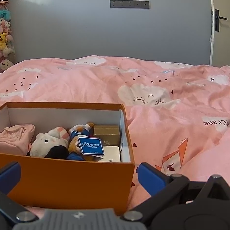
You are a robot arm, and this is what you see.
How far away from the viewer does point (162, 202) sit? (Unit: cm) Tell me briefly.
6.8 centimetres or so.
Depth to the orange box @ (58, 179), please. (Unit: cm) Tell me briefly.
23.3 centimetres, roughly.
How far away from the viewer does point (110, 11) sit? (Unit: cm) Tell me briefly.
175.0 centimetres, roughly.
Point (72, 86) is how far from the camera? (Unit: cm) Tell me briefly.
About 57.4 centimetres from the camera.
